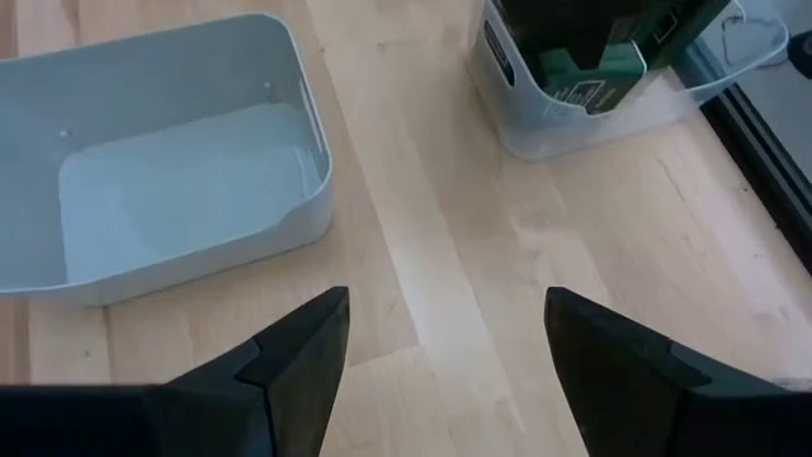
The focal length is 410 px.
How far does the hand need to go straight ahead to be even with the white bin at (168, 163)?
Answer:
Still 20.5 centimeters.
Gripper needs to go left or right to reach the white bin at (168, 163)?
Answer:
Looks like left.
